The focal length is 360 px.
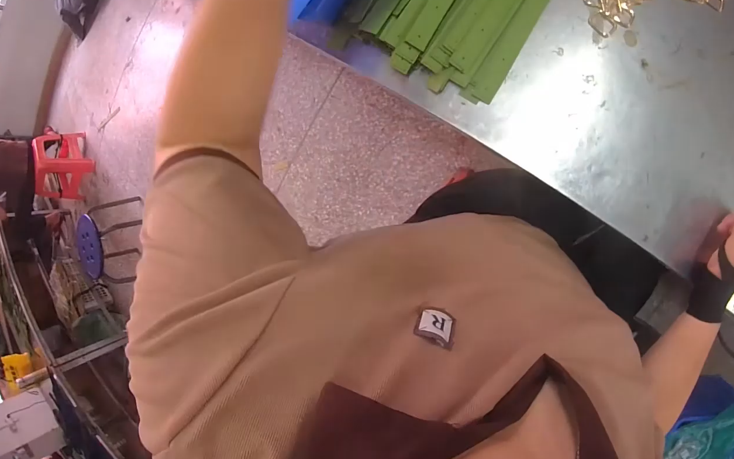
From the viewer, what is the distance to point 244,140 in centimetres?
30.5

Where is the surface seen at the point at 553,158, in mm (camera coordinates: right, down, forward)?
(209, -77, 360)

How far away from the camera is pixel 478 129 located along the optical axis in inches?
15.09

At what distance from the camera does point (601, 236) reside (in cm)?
47.1

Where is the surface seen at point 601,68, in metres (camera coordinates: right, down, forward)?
(0.268, -0.185, 0.320)

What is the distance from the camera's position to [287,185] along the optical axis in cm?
136.4

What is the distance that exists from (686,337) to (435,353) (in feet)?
1.10

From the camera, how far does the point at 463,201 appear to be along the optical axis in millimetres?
520

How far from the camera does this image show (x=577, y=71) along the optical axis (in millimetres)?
332

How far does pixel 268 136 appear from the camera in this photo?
1377 mm

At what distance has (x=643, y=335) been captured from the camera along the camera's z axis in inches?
33.17

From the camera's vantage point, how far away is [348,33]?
1.332ft

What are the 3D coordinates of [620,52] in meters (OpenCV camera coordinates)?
(0.295, -0.207, 0.308)

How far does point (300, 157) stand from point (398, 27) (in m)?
1.01
